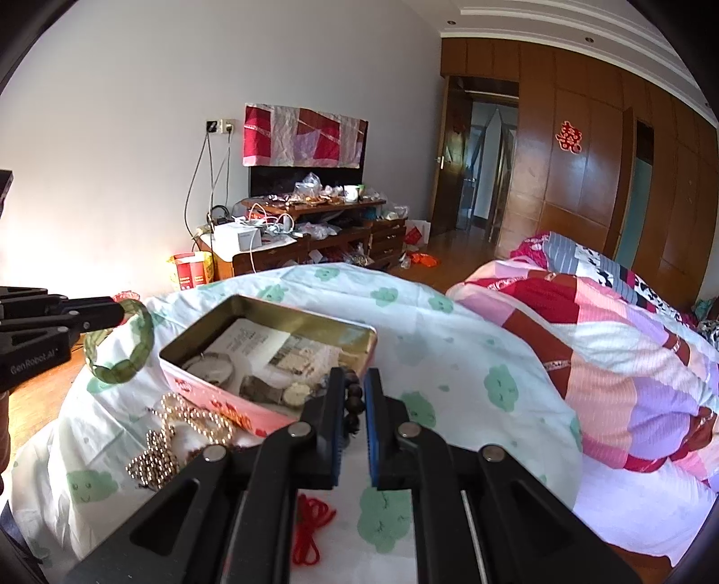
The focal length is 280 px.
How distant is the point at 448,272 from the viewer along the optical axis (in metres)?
2.27

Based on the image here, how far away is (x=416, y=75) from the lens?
1965 millimetres

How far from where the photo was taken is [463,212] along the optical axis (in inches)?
150.23

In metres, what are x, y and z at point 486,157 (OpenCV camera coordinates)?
(2.302, -2.530, 3.762)

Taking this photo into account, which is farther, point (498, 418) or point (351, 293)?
point (351, 293)

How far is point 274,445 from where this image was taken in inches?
2.71

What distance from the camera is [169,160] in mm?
1039

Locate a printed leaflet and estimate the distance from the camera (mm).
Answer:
[269, 346], 328 mm

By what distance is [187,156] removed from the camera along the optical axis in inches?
43.25

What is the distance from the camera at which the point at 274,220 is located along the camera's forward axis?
1.36m

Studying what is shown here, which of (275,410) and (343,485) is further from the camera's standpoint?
(275,410)

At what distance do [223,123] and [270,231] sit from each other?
71.0 cm

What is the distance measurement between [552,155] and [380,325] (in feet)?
9.41

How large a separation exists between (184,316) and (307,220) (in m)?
1.32

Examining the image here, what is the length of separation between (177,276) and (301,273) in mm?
1027

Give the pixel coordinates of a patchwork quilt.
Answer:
[606,359]

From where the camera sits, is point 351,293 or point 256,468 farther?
point 351,293

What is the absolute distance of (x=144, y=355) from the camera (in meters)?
0.14

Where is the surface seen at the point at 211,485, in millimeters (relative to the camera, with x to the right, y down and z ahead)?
(-35, 45, 52)

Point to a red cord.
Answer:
(310, 529)
